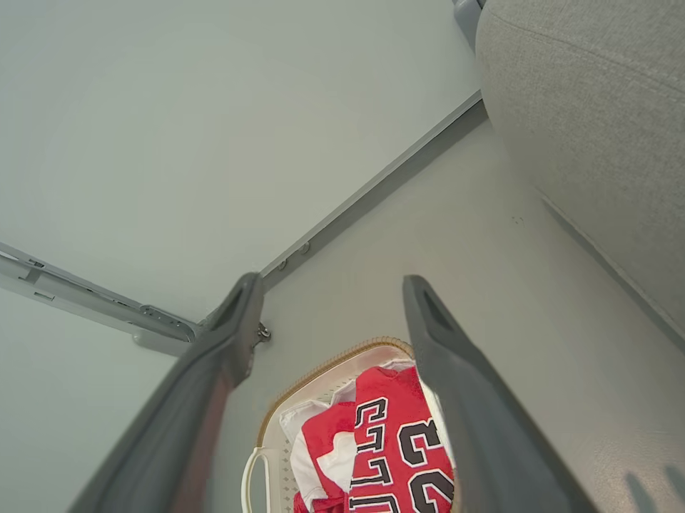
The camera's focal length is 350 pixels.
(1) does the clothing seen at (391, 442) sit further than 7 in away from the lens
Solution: yes
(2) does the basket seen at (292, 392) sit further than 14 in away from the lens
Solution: yes
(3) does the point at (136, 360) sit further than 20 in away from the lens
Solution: yes
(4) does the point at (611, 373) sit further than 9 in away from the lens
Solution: yes
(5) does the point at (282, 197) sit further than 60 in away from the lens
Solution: no
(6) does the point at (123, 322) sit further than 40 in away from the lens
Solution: no
